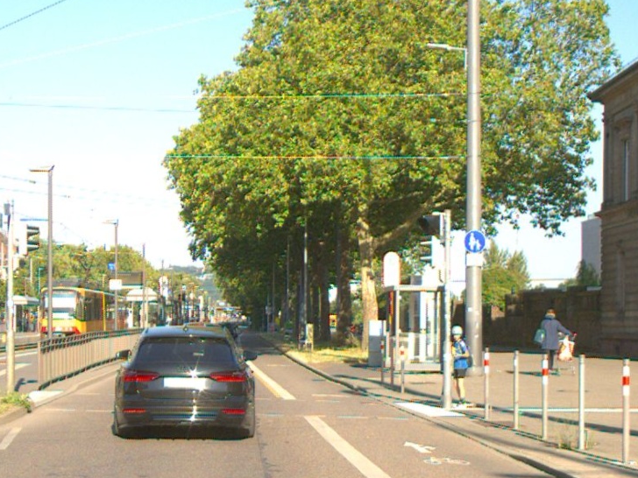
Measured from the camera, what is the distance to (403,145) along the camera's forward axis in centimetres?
5600

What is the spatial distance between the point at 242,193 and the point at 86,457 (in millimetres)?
37797

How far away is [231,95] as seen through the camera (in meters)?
61.4

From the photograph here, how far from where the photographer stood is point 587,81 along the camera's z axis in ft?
196

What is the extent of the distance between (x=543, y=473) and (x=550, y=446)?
9.60 ft

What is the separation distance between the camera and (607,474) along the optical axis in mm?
14574

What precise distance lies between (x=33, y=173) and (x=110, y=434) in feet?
45.2

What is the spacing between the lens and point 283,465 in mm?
15463

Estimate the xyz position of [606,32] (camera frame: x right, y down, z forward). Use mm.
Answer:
(11497, -7903, 58533)

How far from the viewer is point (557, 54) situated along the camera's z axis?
58.2 m

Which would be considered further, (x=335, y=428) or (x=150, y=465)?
(x=335, y=428)

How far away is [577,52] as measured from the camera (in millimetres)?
59156

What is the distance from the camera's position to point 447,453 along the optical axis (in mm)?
17318

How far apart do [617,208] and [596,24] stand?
8.66 meters

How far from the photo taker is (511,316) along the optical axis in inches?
2931

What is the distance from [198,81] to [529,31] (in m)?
15.7

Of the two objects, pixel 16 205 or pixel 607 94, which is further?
pixel 607 94

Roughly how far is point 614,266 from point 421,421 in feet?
106

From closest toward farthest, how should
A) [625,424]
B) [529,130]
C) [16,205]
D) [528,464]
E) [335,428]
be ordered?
1. [528,464]
2. [335,428]
3. [625,424]
4. [16,205]
5. [529,130]

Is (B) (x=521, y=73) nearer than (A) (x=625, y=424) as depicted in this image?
No

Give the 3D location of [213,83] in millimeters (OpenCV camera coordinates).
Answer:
(-4978, -6922, 66620)

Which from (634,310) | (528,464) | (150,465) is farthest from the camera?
(634,310)

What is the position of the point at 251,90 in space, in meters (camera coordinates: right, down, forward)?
(-2.63, -5.47, 55.13)
